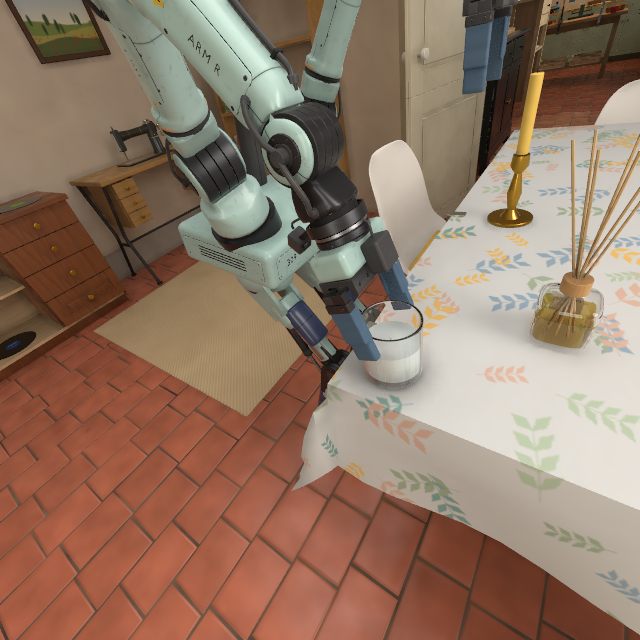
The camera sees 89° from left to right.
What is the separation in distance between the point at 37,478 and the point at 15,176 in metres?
1.830

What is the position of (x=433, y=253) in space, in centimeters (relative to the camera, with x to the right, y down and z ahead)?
(23.6, -13.8, 67.3)

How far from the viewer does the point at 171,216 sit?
9.441ft

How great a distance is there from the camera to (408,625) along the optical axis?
80.1 centimetres

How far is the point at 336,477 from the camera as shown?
1109mm

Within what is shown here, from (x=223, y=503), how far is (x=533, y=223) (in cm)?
122.2

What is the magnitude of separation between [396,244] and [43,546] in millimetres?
1633

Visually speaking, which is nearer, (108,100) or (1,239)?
(1,239)

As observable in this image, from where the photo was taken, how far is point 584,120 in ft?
12.080

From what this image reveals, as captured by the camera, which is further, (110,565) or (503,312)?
(110,565)

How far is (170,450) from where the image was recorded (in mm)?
1313

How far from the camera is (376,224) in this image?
1.199 ft

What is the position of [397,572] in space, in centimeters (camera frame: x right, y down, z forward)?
(21.1, 68.8, 88.3)

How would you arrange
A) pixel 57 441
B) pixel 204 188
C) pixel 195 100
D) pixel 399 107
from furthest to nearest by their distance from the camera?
pixel 399 107, pixel 57 441, pixel 204 188, pixel 195 100

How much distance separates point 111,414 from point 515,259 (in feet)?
5.649

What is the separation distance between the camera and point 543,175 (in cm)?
87.4

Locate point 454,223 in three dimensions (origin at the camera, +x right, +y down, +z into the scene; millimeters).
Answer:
(314, -225, 757)

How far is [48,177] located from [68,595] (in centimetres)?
234.9

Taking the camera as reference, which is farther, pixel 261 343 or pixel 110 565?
pixel 261 343

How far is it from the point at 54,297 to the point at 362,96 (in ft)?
7.813

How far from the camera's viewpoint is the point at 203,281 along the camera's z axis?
236.0cm

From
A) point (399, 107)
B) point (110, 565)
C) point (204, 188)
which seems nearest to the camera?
point (204, 188)

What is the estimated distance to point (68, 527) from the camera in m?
1.145
